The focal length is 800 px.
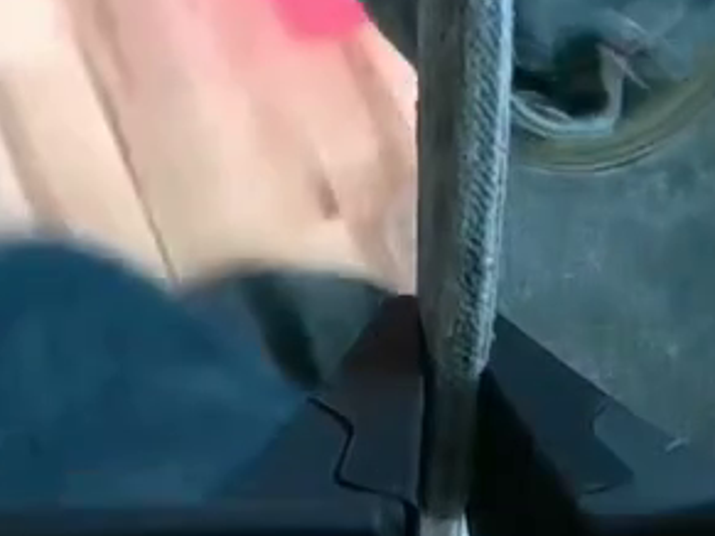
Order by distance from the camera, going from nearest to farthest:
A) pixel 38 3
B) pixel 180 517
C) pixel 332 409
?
pixel 180 517 → pixel 332 409 → pixel 38 3

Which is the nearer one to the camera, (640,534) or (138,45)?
(640,534)

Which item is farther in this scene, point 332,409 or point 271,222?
point 271,222

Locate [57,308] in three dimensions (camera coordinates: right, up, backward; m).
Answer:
(-0.122, -0.016, -0.328)

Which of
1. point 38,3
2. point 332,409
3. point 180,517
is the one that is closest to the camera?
point 180,517

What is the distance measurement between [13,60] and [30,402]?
0.481 feet

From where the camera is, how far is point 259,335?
14.11 inches

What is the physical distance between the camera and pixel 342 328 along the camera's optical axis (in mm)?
372

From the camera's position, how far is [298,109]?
15.44 inches

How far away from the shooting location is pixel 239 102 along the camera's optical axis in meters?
0.381

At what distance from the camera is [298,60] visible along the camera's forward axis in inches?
15.51

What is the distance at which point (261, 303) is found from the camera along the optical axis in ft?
1.202

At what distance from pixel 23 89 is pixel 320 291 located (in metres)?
0.159

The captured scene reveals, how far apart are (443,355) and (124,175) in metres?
0.301

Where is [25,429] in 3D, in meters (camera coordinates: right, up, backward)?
(-0.125, -0.060, -0.307)

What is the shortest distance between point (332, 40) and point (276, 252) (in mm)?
113

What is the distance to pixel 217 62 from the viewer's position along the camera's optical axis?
37.8 centimetres

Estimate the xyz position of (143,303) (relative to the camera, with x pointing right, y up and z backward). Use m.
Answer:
(-0.090, -0.015, -0.341)

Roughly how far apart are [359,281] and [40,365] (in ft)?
0.489

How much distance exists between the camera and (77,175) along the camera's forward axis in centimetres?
35.1

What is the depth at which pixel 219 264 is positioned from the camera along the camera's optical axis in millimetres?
372
